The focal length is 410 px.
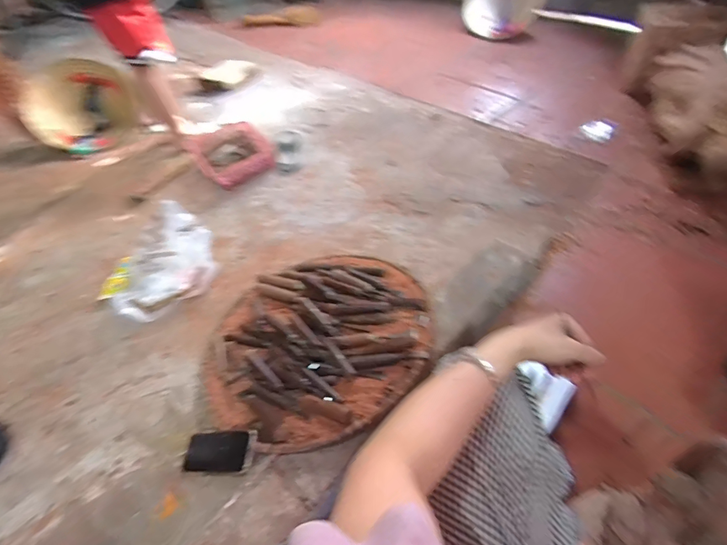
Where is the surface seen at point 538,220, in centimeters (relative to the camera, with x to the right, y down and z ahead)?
(50.5, -14.8, 115.4)

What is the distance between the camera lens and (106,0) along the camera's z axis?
1258 mm

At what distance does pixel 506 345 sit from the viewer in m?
0.436

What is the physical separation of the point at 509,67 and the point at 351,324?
5.930 feet

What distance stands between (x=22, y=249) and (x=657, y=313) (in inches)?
70.43

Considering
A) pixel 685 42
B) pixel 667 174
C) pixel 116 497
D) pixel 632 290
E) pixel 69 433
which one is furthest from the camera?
pixel 685 42

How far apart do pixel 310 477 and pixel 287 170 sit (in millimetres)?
1028

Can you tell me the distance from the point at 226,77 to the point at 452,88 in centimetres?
103.2

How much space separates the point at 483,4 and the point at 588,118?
93.6cm

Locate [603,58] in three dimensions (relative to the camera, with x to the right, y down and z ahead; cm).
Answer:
(109.6, -97.4, 182.2)

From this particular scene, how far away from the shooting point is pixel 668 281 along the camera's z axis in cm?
98.3

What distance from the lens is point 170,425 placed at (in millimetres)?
766

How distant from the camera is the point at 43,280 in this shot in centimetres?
123.1

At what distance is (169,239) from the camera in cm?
115.0

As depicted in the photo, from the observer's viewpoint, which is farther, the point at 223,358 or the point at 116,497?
the point at 223,358

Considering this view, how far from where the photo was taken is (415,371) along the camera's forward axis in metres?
0.765

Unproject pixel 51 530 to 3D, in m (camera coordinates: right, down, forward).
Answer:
(-0.520, 0.434, 0.720)

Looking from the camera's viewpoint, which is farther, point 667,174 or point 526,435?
point 667,174

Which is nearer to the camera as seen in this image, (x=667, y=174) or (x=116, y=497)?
(x=116, y=497)

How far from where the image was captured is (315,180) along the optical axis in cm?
138.3

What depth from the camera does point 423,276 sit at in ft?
3.296

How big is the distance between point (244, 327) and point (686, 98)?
4.938ft

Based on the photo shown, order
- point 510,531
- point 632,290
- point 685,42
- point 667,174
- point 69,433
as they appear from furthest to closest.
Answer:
point 685,42 → point 667,174 → point 632,290 → point 69,433 → point 510,531
